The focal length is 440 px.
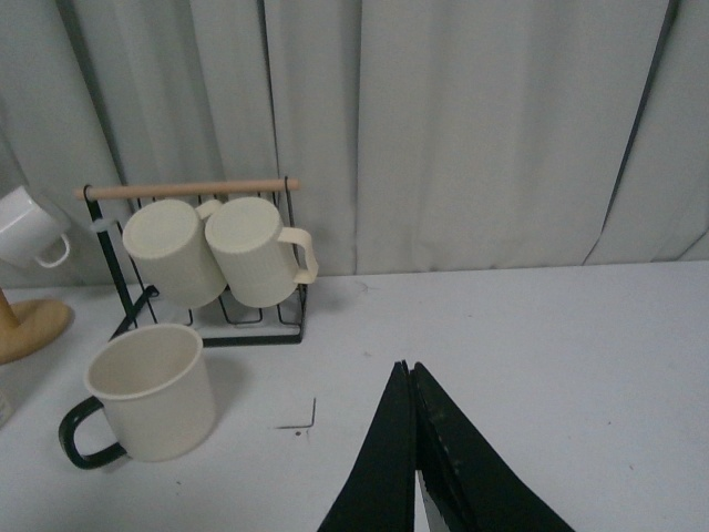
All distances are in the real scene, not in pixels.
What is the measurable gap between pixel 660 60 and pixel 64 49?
644 millimetres

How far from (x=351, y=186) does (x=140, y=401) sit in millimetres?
345

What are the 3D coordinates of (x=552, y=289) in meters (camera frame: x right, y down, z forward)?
(0.272, 0.025, 0.608)

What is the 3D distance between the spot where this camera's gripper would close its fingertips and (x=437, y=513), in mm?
32

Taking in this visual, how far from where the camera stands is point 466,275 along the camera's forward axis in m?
0.646

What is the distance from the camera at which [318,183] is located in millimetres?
557

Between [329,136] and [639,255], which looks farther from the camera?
[639,255]

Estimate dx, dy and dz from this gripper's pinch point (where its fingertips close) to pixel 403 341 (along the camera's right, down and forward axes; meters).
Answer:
(0.050, 0.061, 0.422)

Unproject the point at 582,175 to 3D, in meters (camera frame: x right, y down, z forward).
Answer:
(0.288, -0.121, 0.556)

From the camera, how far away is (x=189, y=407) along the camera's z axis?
1.222ft

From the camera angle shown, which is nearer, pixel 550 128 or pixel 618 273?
pixel 550 128

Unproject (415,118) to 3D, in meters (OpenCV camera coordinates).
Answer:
(0.069, -0.175, 0.502)

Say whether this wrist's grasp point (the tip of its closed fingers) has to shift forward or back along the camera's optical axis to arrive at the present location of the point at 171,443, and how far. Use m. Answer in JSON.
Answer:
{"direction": "forward", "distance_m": 0.274}

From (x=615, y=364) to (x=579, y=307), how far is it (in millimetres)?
106

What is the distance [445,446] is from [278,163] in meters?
0.501

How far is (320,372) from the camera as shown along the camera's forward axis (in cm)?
48.2

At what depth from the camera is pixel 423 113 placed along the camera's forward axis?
1.644 ft

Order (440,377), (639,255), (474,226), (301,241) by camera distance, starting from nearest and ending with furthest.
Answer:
(301,241) < (440,377) < (474,226) < (639,255)

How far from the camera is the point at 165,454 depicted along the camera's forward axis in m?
0.380

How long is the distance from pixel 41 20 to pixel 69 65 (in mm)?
43

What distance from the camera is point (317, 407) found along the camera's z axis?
1.441ft

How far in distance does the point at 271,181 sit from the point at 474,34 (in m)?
0.264

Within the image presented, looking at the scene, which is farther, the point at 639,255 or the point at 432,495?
the point at 639,255

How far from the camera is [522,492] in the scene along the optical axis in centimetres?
6.3

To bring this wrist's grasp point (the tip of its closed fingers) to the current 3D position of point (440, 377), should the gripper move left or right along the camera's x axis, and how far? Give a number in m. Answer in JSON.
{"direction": "right", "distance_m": 0.083}

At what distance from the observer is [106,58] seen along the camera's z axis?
0.474 m

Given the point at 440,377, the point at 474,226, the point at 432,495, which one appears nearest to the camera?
the point at 432,495
